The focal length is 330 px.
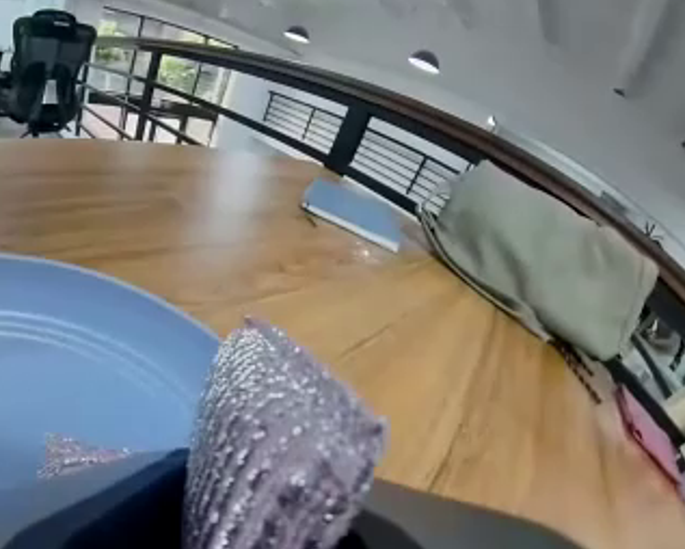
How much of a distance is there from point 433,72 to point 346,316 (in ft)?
19.908

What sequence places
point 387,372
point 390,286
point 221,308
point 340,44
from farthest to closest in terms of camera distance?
point 340,44 → point 390,286 → point 387,372 → point 221,308

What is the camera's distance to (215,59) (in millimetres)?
1101

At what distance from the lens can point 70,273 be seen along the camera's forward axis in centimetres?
10.3

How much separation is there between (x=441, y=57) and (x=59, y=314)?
20.297 feet

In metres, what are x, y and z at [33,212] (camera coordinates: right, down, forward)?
(-0.225, -0.053, 0.170)

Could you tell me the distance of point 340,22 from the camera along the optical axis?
5.100 meters

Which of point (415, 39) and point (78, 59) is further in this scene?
point (415, 39)

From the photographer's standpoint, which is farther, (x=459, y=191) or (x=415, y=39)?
(x=415, y=39)

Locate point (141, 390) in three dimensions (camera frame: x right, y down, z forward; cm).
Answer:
(-7.7, 4.7, 10.8)

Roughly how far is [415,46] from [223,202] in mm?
6033

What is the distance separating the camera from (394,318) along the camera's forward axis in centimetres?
29.8

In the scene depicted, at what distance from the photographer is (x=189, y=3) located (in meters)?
4.249

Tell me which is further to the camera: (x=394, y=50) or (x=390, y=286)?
(x=394, y=50)

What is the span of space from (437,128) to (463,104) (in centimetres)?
541.5

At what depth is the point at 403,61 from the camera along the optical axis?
17.062 feet

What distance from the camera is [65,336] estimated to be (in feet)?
0.331

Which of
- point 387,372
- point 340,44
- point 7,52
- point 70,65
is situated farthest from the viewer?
point 340,44

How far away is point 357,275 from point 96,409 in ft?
0.881

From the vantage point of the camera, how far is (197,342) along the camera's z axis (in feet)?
0.397

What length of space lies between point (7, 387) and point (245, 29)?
692.9 centimetres

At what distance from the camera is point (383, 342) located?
257 mm

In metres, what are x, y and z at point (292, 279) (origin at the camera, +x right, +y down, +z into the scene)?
(-0.039, 0.004, 0.266)
